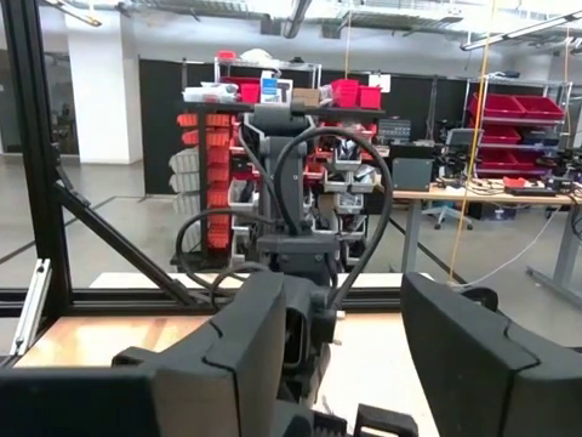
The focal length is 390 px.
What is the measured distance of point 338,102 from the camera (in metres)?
2.28

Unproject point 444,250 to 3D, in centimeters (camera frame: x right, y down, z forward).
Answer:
(144.2, 30.2, 360.6)

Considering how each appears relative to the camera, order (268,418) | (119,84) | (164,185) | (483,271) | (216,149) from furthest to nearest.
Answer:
(119,84), (164,185), (483,271), (216,149), (268,418)

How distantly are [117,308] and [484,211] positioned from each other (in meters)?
4.86

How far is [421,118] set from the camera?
513.5 cm

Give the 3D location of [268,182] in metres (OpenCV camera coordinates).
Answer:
(-0.022, -0.036, 0.396)

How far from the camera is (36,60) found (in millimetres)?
583

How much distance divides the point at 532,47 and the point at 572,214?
11.830 feet

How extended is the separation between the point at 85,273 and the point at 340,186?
186.9 cm

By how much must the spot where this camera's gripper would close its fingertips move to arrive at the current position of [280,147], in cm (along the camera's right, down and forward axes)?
(-2.5, -9.4, 30.6)

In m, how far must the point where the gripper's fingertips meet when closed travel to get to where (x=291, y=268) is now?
0.20

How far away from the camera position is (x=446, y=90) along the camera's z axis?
5.06 metres

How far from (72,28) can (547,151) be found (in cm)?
611.8

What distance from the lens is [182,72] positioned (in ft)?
14.74

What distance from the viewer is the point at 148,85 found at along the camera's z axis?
179.58 inches

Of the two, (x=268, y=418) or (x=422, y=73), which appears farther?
(x=422, y=73)

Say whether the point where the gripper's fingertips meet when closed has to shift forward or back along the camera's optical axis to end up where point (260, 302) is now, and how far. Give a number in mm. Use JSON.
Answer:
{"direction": "back", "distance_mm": 25}

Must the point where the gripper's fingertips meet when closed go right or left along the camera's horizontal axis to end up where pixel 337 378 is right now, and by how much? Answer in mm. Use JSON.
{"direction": "right", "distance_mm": 52}

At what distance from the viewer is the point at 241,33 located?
505.8 centimetres

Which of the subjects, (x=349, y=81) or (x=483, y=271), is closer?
(x=349, y=81)

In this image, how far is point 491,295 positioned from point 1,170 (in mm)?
6497

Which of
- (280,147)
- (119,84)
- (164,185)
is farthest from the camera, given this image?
(119,84)

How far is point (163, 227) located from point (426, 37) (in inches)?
162.87

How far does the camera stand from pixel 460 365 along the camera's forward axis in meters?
0.07

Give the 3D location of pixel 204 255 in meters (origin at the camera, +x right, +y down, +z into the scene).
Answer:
(-0.622, 0.267, 2.837)

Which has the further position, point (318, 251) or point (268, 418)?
point (318, 251)

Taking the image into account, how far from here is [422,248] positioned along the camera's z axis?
144.30 inches
